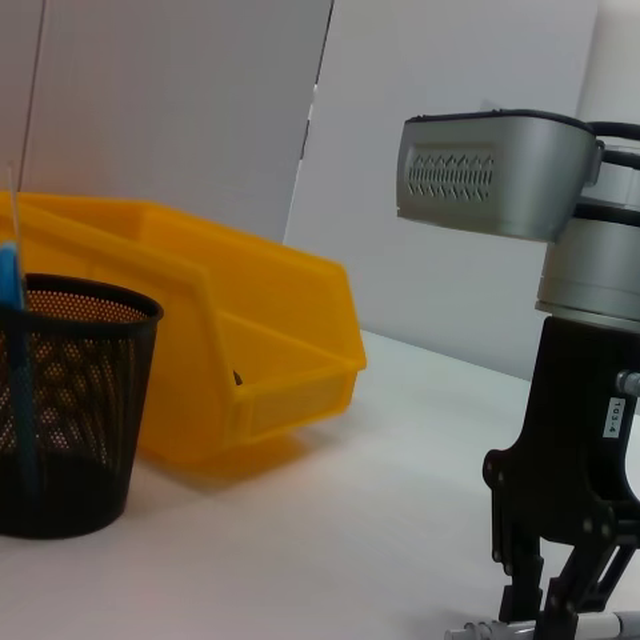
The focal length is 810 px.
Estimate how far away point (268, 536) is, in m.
0.42
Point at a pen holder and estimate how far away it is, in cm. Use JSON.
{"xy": [68, 399], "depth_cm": 36.3}
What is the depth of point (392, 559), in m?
0.42
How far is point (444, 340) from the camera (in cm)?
89.2
